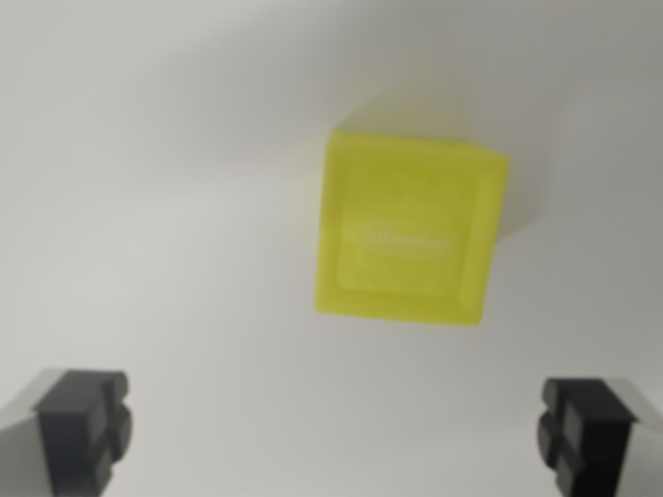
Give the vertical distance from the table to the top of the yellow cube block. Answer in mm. 56 mm.
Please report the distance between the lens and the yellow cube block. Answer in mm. 158 mm.
